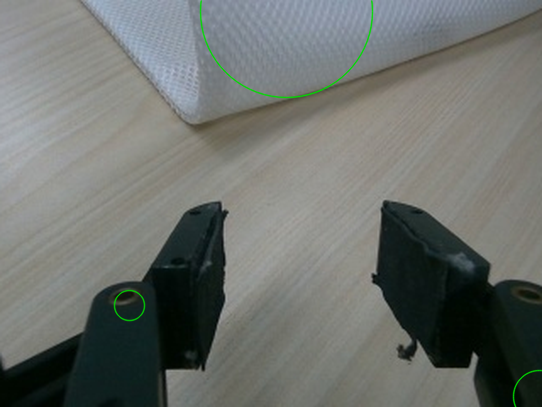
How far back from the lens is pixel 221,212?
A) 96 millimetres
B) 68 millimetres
A)
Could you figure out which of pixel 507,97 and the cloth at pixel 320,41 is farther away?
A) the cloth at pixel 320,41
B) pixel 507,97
B)
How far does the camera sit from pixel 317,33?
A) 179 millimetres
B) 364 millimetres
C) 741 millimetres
A)
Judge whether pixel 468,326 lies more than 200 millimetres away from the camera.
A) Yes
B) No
B)
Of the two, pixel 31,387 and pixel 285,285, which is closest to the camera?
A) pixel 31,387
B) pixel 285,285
A)
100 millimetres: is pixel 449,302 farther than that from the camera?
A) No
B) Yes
A)
